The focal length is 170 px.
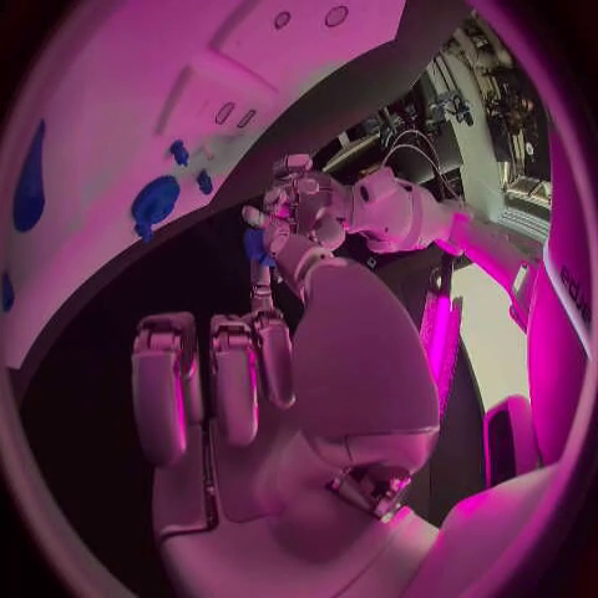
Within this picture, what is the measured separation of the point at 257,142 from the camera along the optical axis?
22.3 centimetres

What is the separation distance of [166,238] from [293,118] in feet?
1.010

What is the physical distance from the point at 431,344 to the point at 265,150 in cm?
61.2

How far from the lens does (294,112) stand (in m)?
0.198

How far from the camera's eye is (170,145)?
0.102 m

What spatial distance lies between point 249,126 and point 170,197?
118 millimetres

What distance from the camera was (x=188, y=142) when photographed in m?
0.119

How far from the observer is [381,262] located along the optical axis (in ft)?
8.675

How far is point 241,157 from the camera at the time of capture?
0.232 m

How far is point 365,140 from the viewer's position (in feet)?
3.625

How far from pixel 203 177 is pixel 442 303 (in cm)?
69.5

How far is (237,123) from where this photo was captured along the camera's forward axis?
138mm

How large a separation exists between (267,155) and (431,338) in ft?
2.003

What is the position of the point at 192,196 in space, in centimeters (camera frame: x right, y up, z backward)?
(-16.5, 13.3, -22.2)

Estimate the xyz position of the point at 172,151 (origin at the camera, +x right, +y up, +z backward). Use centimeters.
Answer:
(-11.7, 11.3, -11.0)

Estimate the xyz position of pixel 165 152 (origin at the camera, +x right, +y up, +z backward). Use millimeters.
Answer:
(-121, 109, -105)

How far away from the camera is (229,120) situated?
0.125m
